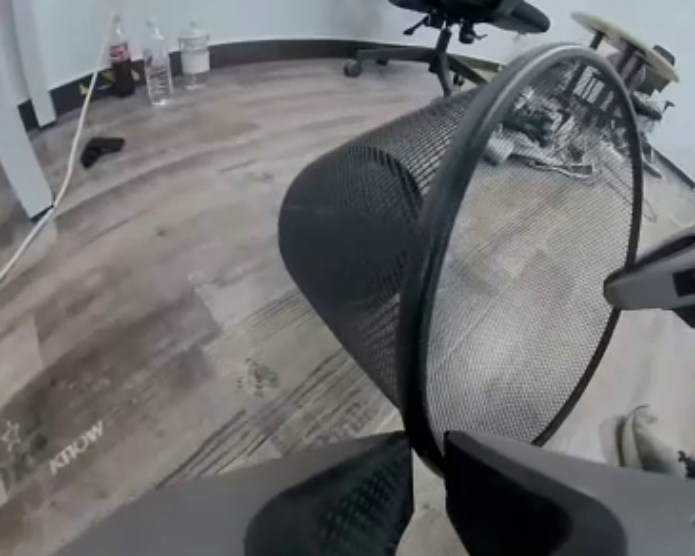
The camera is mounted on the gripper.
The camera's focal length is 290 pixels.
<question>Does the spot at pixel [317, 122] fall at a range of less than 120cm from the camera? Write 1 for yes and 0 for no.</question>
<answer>1</answer>
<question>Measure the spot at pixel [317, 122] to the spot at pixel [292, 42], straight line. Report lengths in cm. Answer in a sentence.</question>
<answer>I'd say 64.7cm.</answer>
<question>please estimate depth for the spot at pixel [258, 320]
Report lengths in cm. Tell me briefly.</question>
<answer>34.7cm from the camera.</answer>
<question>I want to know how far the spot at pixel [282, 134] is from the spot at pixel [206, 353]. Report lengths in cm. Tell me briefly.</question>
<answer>Around 51.6cm, point to point.</answer>
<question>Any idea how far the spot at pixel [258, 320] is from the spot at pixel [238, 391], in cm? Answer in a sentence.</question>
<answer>The distance is about 8.5cm.</answer>
